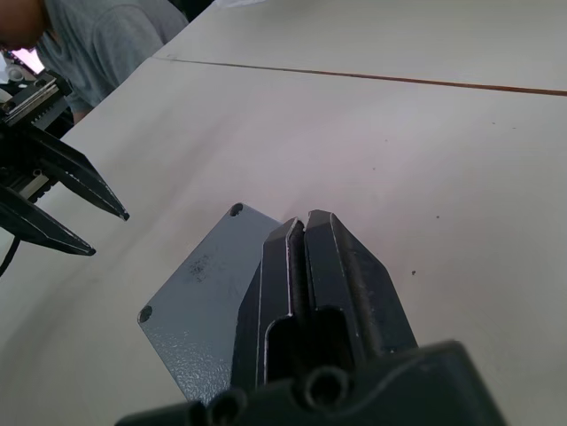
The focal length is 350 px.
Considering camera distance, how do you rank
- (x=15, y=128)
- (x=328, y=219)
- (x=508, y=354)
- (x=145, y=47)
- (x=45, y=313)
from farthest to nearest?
(x=145, y=47)
(x=45, y=313)
(x=15, y=128)
(x=508, y=354)
(x=328, y=219)

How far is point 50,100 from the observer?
0.19m

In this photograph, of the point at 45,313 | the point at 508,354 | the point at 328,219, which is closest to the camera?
the point at 328,219

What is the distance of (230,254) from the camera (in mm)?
137

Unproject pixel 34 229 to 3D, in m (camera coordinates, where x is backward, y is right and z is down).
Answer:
(-0.168, -0.120, 0.010)

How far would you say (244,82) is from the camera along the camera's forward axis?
13.62 inches

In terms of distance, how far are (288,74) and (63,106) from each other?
205 millimetres

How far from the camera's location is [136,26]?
73.0 centimetres

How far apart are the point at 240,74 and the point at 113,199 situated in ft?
0.70

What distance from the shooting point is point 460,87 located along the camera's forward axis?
23.4 centimetres

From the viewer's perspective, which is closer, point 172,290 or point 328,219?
point 328,219

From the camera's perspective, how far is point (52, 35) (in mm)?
836

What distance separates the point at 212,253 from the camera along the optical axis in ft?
0.46

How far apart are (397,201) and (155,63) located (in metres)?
0.49

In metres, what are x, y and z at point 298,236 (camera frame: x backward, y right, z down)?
(-0.085, 0.004, 0.006)

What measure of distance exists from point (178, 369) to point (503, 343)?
0.372 ft

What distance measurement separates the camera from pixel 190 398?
0.10 m

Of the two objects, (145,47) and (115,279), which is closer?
(115,279)

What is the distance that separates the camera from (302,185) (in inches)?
8.28

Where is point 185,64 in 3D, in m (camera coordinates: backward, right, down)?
(-0.464, -0.128, -0.191)

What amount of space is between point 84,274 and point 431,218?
0.794ft

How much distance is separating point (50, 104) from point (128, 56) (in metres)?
0.64

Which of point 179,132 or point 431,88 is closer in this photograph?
point 431,88
